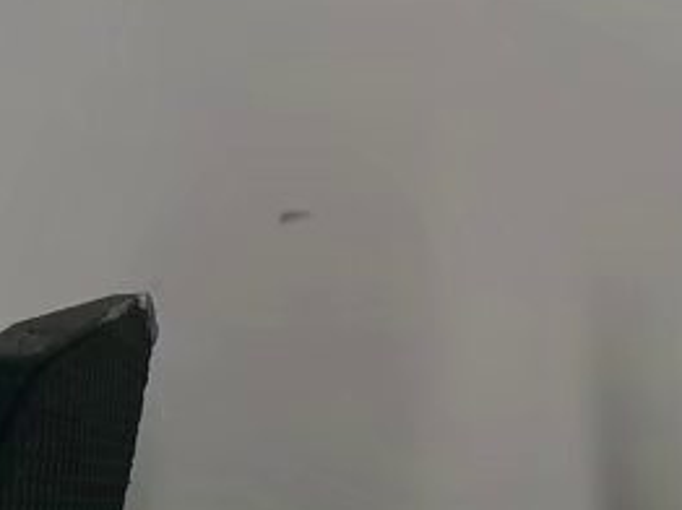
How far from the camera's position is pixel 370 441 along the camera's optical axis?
0.167 m

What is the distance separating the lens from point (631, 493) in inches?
6.37

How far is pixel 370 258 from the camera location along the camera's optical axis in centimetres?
19.3

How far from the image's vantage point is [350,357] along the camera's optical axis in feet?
0.583

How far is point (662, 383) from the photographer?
17.4 centimetres

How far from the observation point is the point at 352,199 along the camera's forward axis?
0.203m

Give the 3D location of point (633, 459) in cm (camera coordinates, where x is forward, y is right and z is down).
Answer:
(16.6, 4.8, 3.4)

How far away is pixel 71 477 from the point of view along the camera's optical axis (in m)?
0.081

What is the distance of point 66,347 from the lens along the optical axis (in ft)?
0.276

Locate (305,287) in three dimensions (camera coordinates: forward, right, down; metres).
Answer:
(0.188, -0.006, 0.006)

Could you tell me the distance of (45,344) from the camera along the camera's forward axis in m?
0.083

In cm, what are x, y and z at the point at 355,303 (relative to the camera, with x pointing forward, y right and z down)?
(18.5, 0.3, 0.9)
